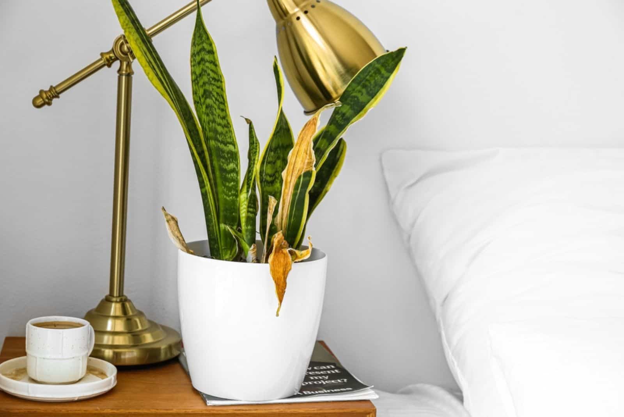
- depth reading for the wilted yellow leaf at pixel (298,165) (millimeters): 1041
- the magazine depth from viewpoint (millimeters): 1146
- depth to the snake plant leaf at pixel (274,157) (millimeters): 1126
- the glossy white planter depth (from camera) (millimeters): 1051
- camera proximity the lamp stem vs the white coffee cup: white coffee cup
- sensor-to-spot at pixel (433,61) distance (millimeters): 1427
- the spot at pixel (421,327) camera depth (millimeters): 1458
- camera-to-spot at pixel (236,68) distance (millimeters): 1378
